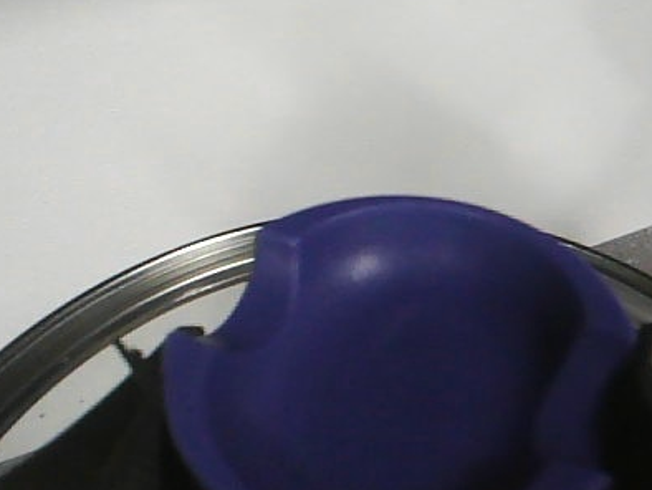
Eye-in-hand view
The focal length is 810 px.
<question>What depth does the camera see the point at (283, 10) at?
A. 6.5 in
B. 13.9 in</question>
<answer>B. 13.9 in</answer>
<question>How far away does the point at (305, 5) sit from the point where this was shot?
A. 24.5 in
B. 8.0 in
C. 4.5 in
D. 14.0 in</question>
<answer>D. 14.0 in</answer>
<question>Is the camera more than 2 in away from the point at (580, 404)?
A. No
B. Yes</question>
<answer>B. Yes</answer>
<question>Work out how far the point at (402, 401) is from the camera's viewpoint.
A. 0.7 in
B. 4.4 in
C. 1.3 in
D. 2.4 in</question>
<answer>B. 4.4 in</answer>
<question>Find the depth of the point at (316, 186).
A. 23.9 in
B. 11.1 in
C. 16.3 in
D. 35.0 in</question>
<answer>C. 16.3 in</answer>
